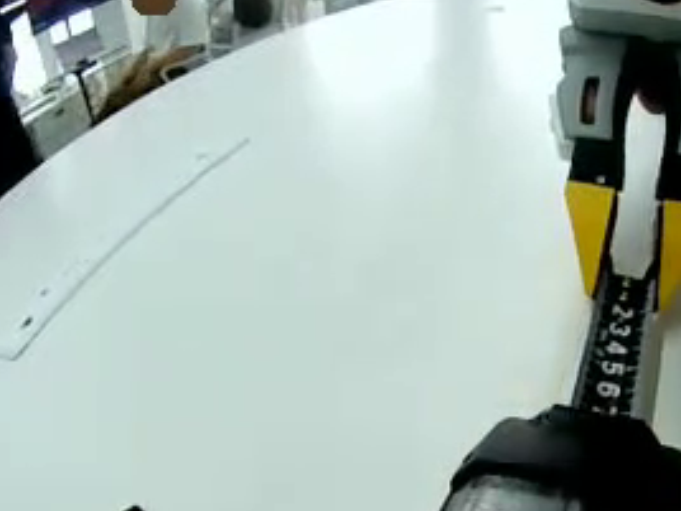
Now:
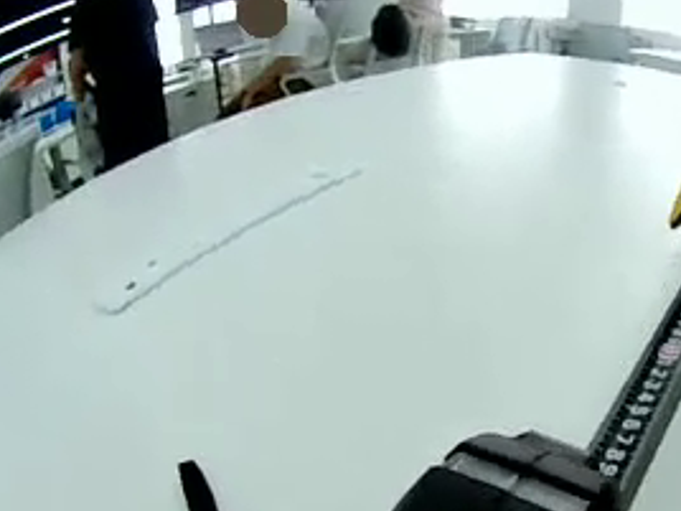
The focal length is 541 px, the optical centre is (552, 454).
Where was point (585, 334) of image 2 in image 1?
[530, 271]
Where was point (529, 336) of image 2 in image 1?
[470, 284]
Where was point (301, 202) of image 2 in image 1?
[188, 190]
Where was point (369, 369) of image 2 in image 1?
[302, 357]
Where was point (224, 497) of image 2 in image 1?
out of view
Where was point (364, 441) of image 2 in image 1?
[317, 441]
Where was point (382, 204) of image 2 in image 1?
[276, 173]
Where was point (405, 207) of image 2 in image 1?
[301, 171]
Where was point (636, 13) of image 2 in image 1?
out of view
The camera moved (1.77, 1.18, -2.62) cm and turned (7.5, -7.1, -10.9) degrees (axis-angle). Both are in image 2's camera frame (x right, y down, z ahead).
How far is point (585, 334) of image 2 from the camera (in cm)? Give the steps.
Same point in image 1: (530, 271)
Lens distortion: too large to triangulate
Estimated depth ≈ 29.3 cm
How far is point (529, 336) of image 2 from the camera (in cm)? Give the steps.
Same point in image 1: (470, 284)
Lens distortion: too large to triangulate
Estimated depth ≈ 28.7 cm
